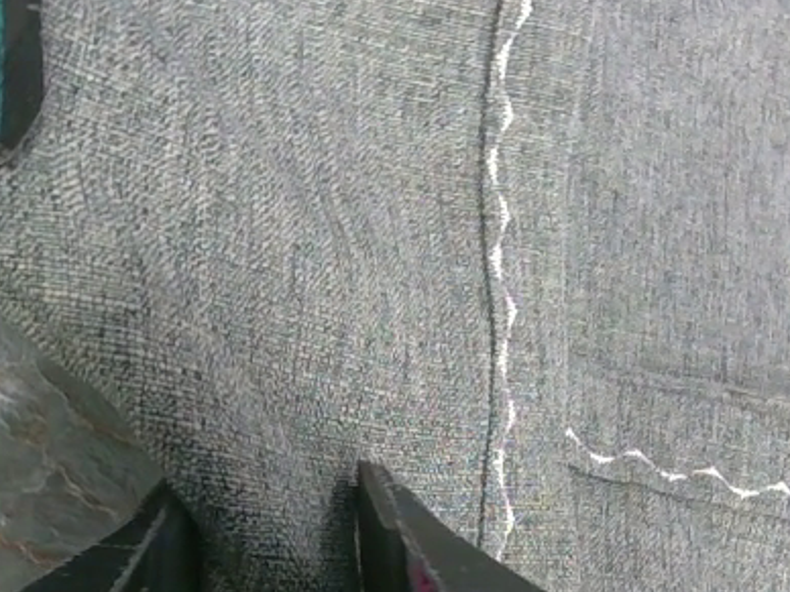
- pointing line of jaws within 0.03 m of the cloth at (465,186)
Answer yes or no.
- no
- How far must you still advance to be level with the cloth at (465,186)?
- 6.7 cm.
